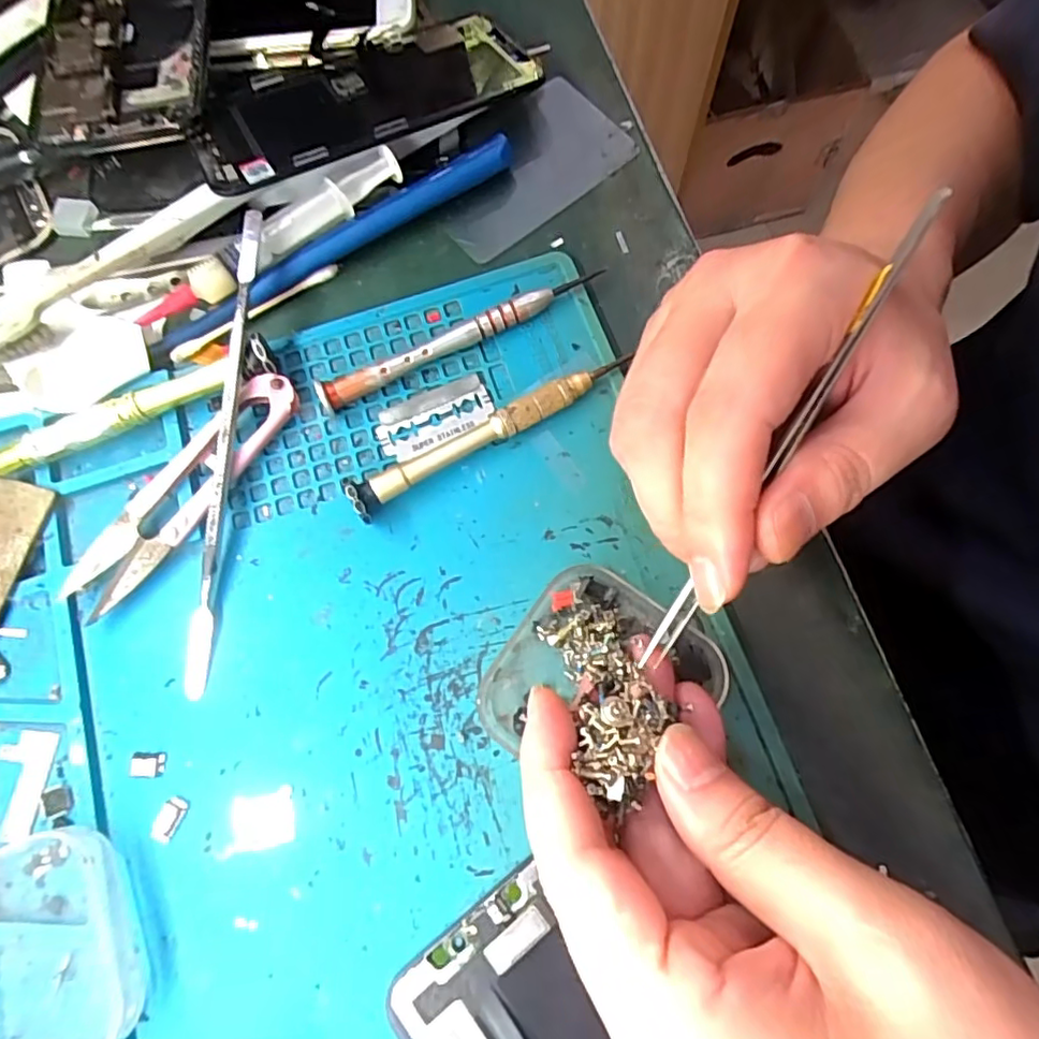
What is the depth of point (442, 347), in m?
0.233
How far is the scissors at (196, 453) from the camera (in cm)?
22.3
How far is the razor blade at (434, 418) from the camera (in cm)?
23.2
